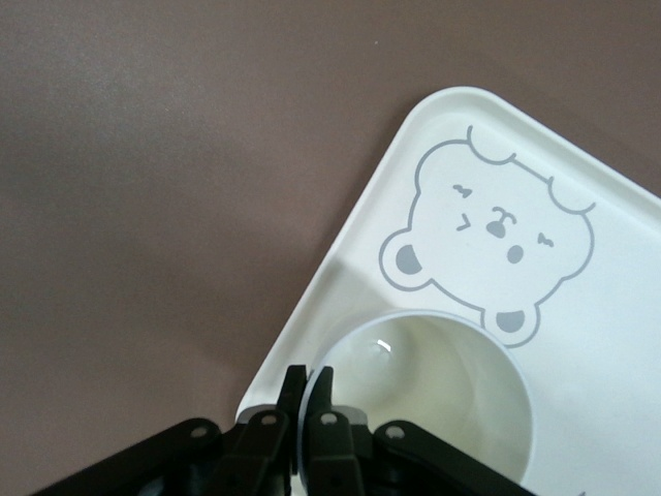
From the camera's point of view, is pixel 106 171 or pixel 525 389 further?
pixel 106 171

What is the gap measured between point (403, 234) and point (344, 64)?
0.298ft

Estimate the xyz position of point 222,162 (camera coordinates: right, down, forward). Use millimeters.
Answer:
(-56, -45, 201)

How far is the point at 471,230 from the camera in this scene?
0.204 m

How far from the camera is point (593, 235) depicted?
20.7cm

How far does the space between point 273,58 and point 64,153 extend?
0.115 metres

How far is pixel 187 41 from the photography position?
0.198m

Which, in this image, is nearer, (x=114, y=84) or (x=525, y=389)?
(x=525, y=389)

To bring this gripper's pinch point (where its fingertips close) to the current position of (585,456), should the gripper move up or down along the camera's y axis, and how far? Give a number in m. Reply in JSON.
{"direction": "down", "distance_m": 0.046}

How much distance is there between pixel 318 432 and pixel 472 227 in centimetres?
13.4

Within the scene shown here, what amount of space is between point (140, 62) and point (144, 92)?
0.049ft

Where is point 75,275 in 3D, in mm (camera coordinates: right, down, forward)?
(-130, 12, 201)

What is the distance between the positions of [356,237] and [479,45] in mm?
117

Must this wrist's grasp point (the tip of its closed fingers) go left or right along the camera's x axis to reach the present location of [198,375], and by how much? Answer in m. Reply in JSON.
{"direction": "left", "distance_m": 0.059}

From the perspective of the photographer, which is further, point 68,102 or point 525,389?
point 68,102

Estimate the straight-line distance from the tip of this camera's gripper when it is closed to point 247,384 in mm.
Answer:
54

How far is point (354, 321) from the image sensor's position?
0.626 feet

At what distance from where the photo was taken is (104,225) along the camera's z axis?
0.200 metres

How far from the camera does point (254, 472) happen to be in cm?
9.1

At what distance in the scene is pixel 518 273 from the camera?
0.206m

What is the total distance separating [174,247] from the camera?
0.202 meters

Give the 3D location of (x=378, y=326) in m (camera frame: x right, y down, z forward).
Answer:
(0.021, 0.035, 0.192)

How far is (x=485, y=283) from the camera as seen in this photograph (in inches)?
8.09

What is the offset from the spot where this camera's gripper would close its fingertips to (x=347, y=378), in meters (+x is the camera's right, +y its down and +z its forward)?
(0.017, -0.001, 0.030)

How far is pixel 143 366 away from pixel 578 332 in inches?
8.94
